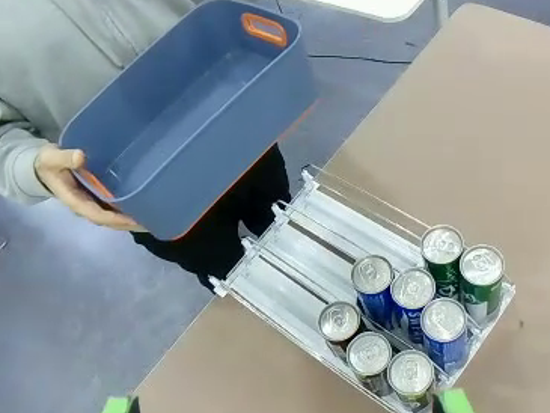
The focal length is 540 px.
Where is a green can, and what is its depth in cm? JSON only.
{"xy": [482, 261], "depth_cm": 59.5}
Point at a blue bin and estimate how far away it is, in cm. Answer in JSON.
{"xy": [154, 128], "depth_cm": 73.2}
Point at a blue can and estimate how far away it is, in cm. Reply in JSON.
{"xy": [442, 320], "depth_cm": 57.6}
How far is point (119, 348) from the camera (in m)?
1.899
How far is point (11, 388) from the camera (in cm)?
194.5
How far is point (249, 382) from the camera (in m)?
0.758
